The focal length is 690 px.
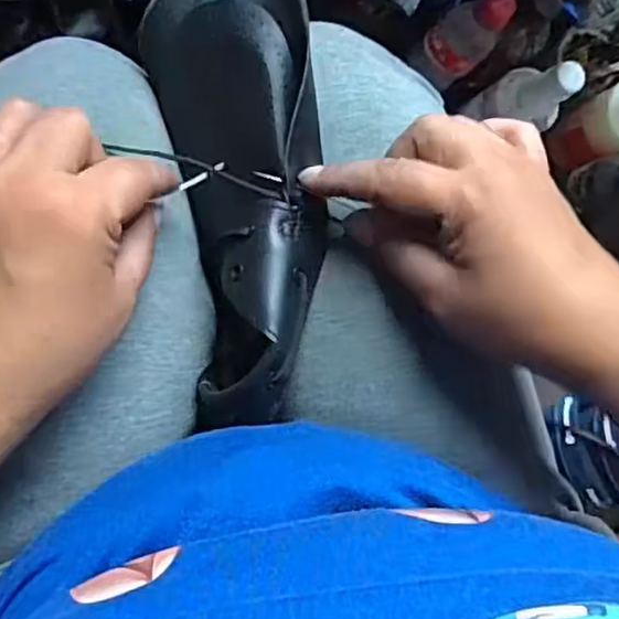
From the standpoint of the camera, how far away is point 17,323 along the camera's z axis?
0.230 metres

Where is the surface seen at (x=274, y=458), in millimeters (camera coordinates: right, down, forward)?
(-14, 58, 274)

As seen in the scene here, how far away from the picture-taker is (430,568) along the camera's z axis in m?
0.199

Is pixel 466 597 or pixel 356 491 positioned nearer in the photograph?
pixel 466 597

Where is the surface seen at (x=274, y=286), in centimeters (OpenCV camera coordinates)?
(-1.6, -1.0, 30.3)

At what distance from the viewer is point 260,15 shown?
30.8cm

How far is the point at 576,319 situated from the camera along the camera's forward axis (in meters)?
0.268

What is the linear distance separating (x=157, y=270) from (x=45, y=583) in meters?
0.136

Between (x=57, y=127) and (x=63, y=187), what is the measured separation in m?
0.029

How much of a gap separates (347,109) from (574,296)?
13.6cm

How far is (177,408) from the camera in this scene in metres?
0.321

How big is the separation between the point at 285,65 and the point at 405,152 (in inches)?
2.67

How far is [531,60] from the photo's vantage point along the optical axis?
70.9 cm

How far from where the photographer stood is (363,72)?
0.339 meters

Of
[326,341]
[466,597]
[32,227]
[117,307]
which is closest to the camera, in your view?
[466,597]

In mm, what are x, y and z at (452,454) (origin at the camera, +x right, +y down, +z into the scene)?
(65, 66, 324)

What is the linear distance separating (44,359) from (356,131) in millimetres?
179

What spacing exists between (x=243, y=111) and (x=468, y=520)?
0.651 ft

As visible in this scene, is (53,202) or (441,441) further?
(441,441)

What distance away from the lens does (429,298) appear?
293 mm

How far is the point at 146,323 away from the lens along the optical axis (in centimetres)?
31.0

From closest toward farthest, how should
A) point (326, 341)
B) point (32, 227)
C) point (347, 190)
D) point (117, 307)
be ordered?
point (32, 227)
point (117, 307)
point (347, 190)
point (326, 341)

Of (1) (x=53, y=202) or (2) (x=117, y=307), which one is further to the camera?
(2) (x=117, y=307)
